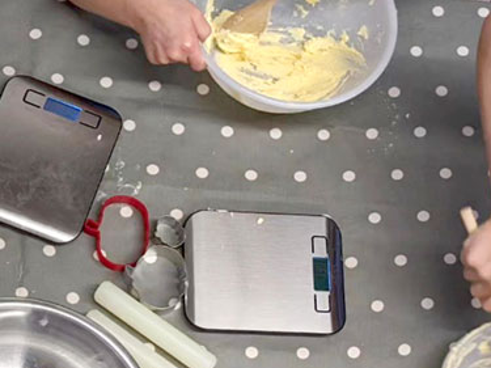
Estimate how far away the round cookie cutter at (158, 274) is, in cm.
86.0
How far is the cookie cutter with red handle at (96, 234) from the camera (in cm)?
87.2
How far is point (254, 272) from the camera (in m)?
0.882
